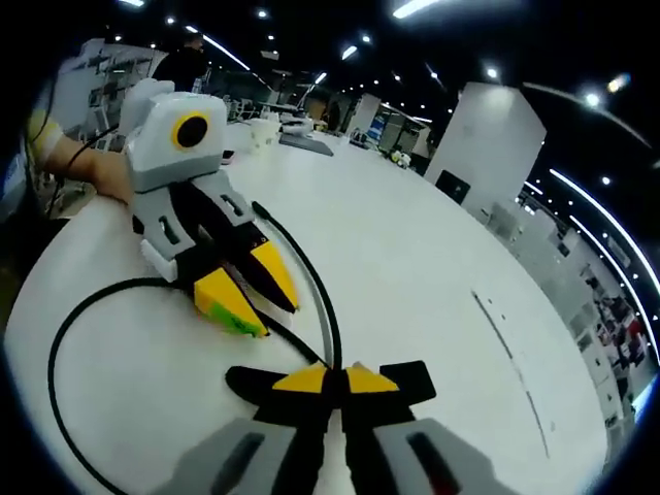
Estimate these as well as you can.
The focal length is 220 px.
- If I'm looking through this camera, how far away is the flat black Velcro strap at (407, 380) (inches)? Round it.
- About 6 inches.
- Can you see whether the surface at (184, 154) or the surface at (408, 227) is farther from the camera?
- The surface at (408, 227).
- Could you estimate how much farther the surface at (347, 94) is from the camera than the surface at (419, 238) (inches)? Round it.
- About 171 inches.
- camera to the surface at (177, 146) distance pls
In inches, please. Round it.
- About 4 inches.
